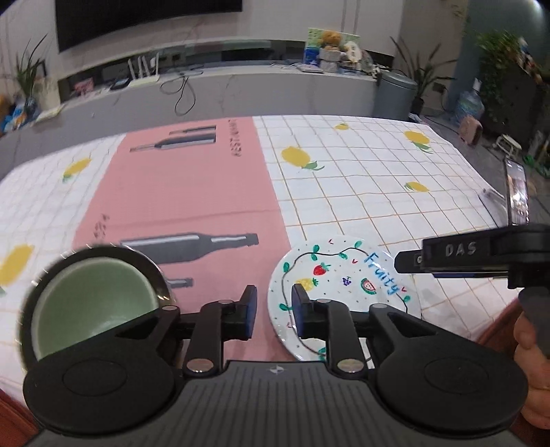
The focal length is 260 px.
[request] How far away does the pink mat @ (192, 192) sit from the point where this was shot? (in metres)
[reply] About 0.347 metres.
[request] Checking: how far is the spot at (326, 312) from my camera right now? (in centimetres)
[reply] About 9.8 centimetres.
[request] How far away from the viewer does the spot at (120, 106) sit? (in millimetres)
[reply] About 1175 millimetres.
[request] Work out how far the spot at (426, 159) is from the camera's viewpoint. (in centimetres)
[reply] About 47.4 centimetres.
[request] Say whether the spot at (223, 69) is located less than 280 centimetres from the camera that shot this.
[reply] Yes.
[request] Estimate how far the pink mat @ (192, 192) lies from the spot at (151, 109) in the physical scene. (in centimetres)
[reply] About 125.7 centimetres.
